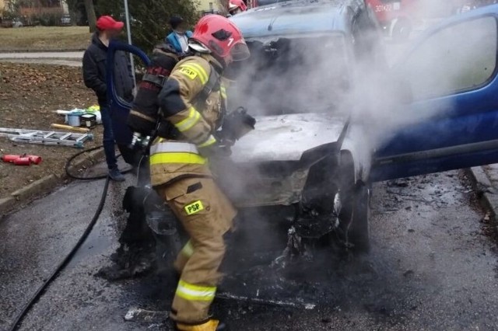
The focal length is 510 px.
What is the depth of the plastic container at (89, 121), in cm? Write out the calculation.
Opposite edges: (79, 120), (96, 120)
Actual size ≈ 28.0 cm
Apparent size = 96 - 79 = 17 px
Depth = focal length * actual size / apparent size = 510 * 28.0 / 17 = 840.0 cm
